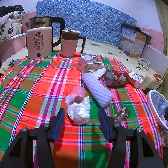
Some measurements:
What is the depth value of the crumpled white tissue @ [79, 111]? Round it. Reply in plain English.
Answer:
The camera sees the crumpled white tissue @ [79, 111] at a depth of 13 centimetres.
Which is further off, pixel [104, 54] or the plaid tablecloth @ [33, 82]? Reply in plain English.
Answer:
In terms of distance to the camera, between pixel [104, 54] and the plaid tablecloth @ [33, 82] the larger belongs to pixel [104, 54].
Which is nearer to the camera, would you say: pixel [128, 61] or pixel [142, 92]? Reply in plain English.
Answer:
For pixel [128, 61] versus pixel [142, 92], closer to the camera is pixel [142, 92].
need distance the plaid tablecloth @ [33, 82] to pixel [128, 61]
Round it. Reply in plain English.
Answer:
Taking depth into account, the plaid tablecloth @ [33, 82] and pixel [128, 61] are 99 centimetres apart.
